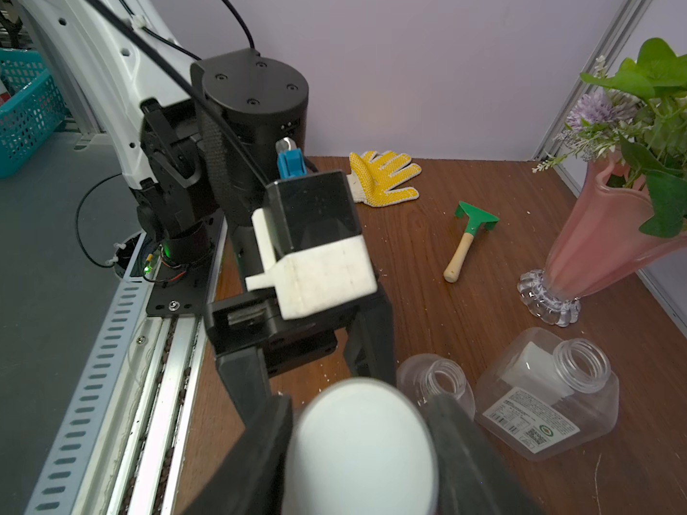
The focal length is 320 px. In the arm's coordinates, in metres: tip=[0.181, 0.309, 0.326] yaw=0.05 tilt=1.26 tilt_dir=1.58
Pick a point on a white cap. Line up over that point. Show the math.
White cap: at (361, 443)
Where the gripper would land: (347, 413)
Offset right in the picture ≈ 0.002 m
Offset up in the picture ≈ -0.010 m
Picture right, in the arm's axes = (cos(yaw), sin(yaw)) = (cos(0.05), sin(0.05)) = (0.999, 0.050)
Picture up, in the arm's axes = (-sin(yaw), cos(yaw)) = (-0.050, 0.999)
Move = offset right × picture right + offset up × picture up = 0.002 × (0.999, 0.050) + (-0.010) × (-0.050, 0.999) = (0.002, -0.010) m
Target = tip + move = (0.181, 0.309) + (0.002, -0.010) = (0.183, 0.299) m
Distance to move = √(0.002² + (-0.010)²) = 0.010 m
Lined up before moving (within 0.02 m)? 0.010 < 0.02, so yes
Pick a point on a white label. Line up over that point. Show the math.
White label: at (519, 414)
Where the gripper would land: (347, 413)
Offset right in the picture ≈ 0.203 m
Offset up in the picture ≈ 0.081 m
Picture right, in the arm's axes = (cos(yaw), sin(yaw)) = (cos(0.05), sin(0.05)) = (0.999, 0.050)
Picture up, in the arm's axes = (-sin(yaw), cos(yaw)) = (-0.050, 0.999)
Move = offset right × picture right + offset up × picture up = 0.203 × (0.999, 0.050) + 0.081 × (-0.050, 0.999) = (0.199, 0.091) m
Target = tip + move = (0.181, 0.309) + (0.199, 0.091) = (0.380, 0.400) m
Distance to move = √(0.199² + 0.091²) = 0.219 m
Lined up before moving (within 0.02 m)? 0.219 ≥ 0.02, so no
